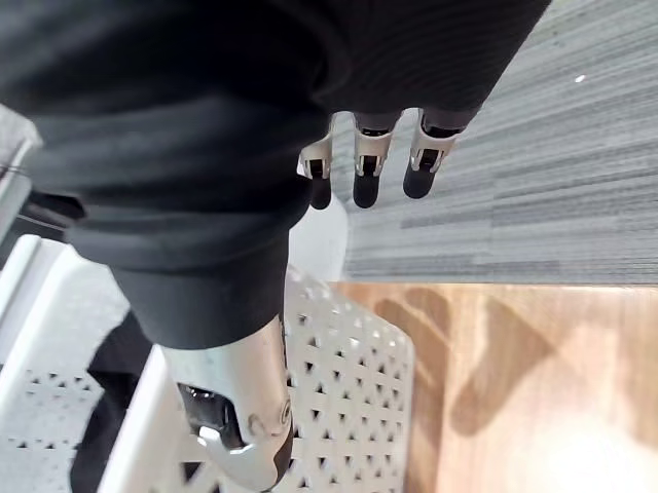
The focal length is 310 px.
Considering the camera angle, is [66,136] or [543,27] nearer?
[66,136]

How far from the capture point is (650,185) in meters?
0.474

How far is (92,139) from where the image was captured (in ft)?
0.141

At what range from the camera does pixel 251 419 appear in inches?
2.66

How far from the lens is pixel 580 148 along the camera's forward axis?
0.560 metres

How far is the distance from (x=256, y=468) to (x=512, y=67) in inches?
36.27

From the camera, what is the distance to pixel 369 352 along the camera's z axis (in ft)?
0.638

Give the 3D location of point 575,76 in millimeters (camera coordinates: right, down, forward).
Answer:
(507, -362, 608)

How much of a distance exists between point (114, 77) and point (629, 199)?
0.690 meters

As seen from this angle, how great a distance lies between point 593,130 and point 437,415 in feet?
2.059

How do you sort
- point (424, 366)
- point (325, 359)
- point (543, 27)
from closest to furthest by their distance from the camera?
point (325, 359), point (424, 366), point (543, 27)

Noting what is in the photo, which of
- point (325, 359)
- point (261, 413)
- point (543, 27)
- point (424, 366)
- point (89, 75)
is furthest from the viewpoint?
point (543, 27)

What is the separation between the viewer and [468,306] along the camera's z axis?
0.236 metres

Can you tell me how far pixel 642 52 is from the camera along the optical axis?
21.17 inches

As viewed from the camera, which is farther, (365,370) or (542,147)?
(542,147)

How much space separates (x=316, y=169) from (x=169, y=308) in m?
0.115

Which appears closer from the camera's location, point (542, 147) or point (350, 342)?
point (350, 342)

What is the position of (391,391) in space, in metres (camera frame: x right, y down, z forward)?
(0.049, 0.092, 0.215)

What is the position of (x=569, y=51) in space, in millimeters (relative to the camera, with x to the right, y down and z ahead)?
(516, -428, 631)

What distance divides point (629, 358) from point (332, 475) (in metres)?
0.174

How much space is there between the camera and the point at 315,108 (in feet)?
0.168

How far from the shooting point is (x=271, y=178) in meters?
0.052

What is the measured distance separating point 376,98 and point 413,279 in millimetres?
671
